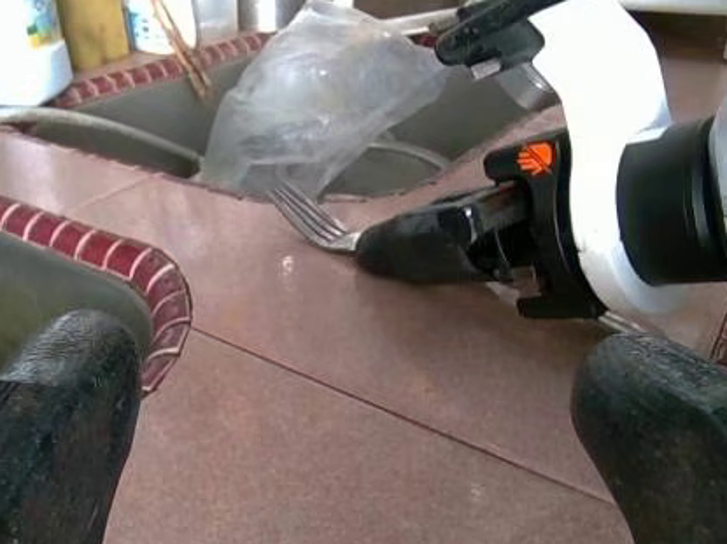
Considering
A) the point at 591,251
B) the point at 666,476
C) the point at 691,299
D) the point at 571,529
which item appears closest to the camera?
the point at 666,476

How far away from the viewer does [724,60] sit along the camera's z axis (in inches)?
24.42

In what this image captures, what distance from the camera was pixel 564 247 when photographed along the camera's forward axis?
21.8 cm

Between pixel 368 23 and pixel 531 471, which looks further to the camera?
pixel 368 23

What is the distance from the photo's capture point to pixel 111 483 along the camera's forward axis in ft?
0.28

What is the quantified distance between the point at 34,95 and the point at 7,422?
19.67 inches

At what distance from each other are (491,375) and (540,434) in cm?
3.0

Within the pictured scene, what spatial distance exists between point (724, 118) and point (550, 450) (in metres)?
0.10

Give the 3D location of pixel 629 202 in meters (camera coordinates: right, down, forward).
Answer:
(0.074, -0.019, 0.205)

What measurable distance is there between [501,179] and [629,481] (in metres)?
0.15

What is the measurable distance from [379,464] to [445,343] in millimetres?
63

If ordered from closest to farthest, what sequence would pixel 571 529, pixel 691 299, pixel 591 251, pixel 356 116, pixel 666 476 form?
pixel 666 476 → pixel 571 529 → pixel 591 251 → pixel 691 299 → pixel 356 116

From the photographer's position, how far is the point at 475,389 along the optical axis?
22.7cm

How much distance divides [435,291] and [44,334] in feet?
0.66

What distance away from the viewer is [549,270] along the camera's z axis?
22.7 centimetres

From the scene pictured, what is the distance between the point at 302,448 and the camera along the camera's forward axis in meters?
0.20

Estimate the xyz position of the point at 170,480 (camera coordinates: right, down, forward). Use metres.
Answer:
(-0.053, 0.057, 0.188)

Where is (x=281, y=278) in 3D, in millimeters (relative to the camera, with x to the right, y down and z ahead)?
(-34, 3, 287)

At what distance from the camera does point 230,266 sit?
296 mm

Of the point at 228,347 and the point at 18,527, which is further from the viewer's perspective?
the point at 228,347

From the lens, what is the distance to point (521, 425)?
21.2cm

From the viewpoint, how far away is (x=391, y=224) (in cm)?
26.8

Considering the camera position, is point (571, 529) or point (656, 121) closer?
point (571, 529)
